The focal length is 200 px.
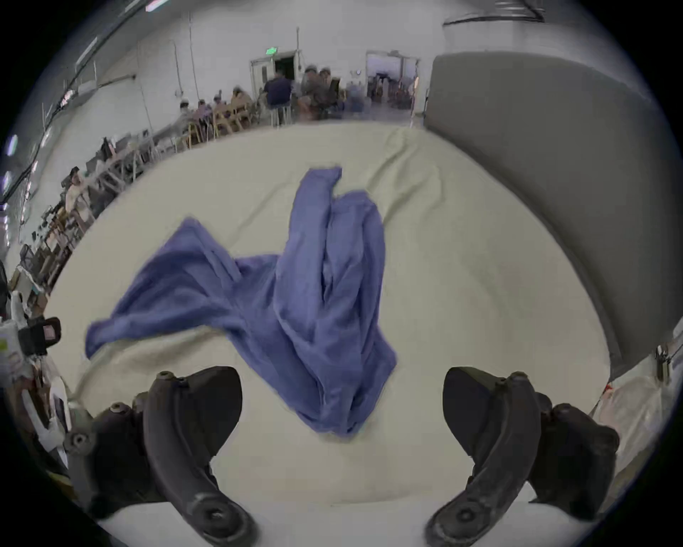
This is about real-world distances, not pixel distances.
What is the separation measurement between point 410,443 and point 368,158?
0.651 metres

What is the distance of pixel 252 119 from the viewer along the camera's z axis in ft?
13.254

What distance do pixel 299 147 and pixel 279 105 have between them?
10.925ft

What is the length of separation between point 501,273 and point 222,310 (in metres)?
0.407

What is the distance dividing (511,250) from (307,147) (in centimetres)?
70.8

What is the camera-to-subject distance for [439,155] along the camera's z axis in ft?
2.008

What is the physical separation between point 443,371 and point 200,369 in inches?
10.78

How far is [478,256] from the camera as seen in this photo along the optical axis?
285 millimetres

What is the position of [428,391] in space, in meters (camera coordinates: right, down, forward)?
(0.088, 0.120, 0.171)

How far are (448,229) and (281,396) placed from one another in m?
0.359

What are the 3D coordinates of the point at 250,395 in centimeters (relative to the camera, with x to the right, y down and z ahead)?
(-9.4, 12.5, 17.1)

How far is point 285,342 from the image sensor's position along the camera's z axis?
190 mm

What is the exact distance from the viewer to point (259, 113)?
410.2 centimetres

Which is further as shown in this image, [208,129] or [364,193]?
[208,129]

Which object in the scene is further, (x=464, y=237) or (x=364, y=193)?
(x=364, y=193)

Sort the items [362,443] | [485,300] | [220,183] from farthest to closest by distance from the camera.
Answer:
1. [220,183]
2. [485,300]
3. [362,443]

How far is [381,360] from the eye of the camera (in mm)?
192

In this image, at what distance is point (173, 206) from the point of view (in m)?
0.440

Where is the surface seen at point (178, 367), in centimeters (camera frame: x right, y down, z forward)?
(-20.1, 11.6, 17.9)

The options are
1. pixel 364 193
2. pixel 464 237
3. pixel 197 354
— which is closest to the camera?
pixel 197 354

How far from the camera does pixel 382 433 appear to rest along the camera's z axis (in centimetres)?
14.9

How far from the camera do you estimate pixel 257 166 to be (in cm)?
54.6
